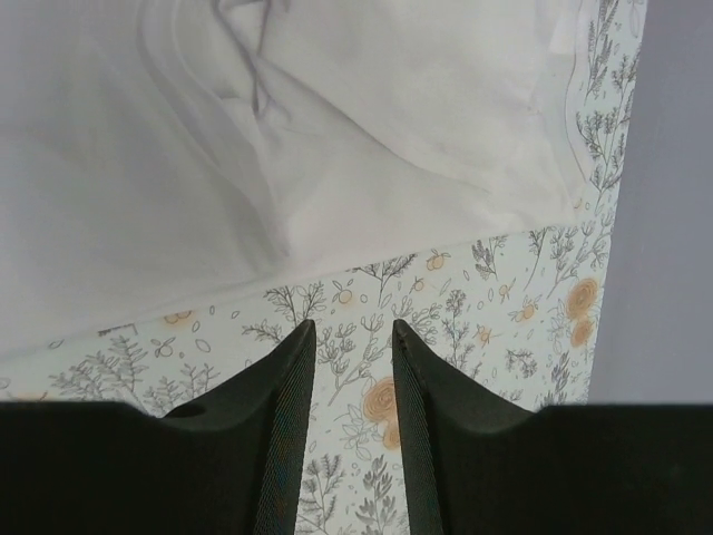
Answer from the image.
Tell me if the surface at column 593, row 98 is farther away than the surface at column 162, row 30.
1: Yes
2: No
1
the surface at column 210, row 252 or the surface at column 502, row 143 nearer to camera
1: the surface at column 210, row 252
2: the surface at column 502, row 143
1
Do you think the surface at column 606, row 88 or the surface at column 611, row 377 is closer to the camera?
1: the surface at column 611, row 377
2: the surface at column 606, row 88
2
How far off is the surface at column 506, row 181 from whoever took this picture?
1: 29.3 cm
2: 49.5 cm
1
Distance of the surface at column 606, row 88 relative to the surface at column 210, row 252?
1: 57.4 cm
2: 29.0 cm
2
